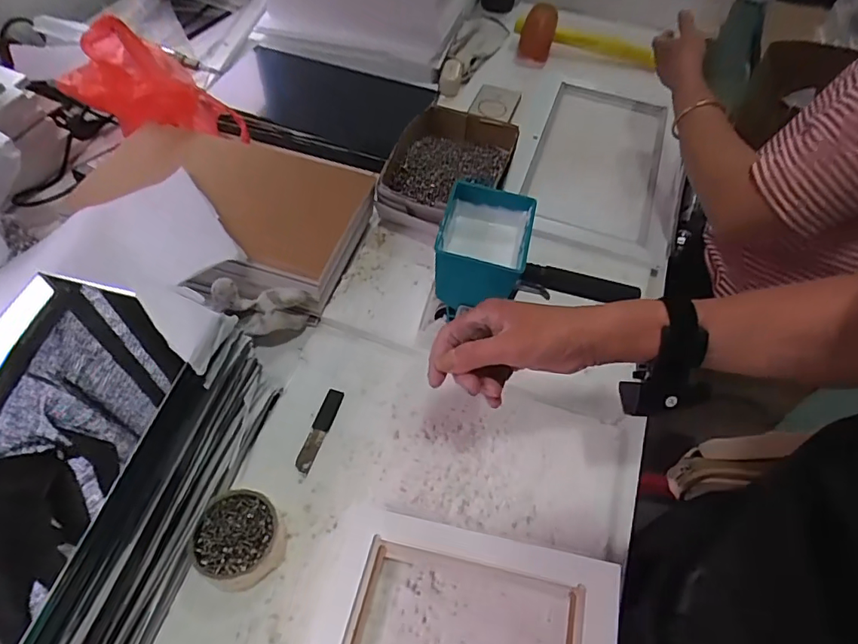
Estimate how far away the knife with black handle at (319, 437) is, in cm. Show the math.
Endpoints: (338, 390), (299, 472)
True size ≈ 10.2 cm
Size in pixels = √((338 − 299)² + (472 − 390)²) = 91 px
Focal length ≈ 530 px
Depth = focal length × true size / size in pixels = 530 × 10.2 / 91 = 59.4 cm
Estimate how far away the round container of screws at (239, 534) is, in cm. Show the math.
Endpoints: (240, 489), (240, 591)
True size ≈ 10.0 cm
Size in pixels = 591 − 489 = 102 px
Depth = focal length × true size / size in pixels = 530 × 10.0 / 102 = 52.0 cm
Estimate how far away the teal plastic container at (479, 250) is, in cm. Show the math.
Endpoints: (453, 185), (453, 317)
True size ≈ 14.5 cm
Size in pixels = 317 − 185 = 132 px
Depth = focal length × true size / size in pixels = 530 × 14.5 / 132 = 58.2 cm
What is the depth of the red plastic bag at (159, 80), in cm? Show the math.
Endpoints: (86, 31), (247, 143)
True size ≈ 31.0 cm
Size in pixels = √((247 − 86)² + (143 − 31)²) = 196 px
Depth = focal length × true size / size in pixels = 530 × 31.0 / 196 = 83.8 cm
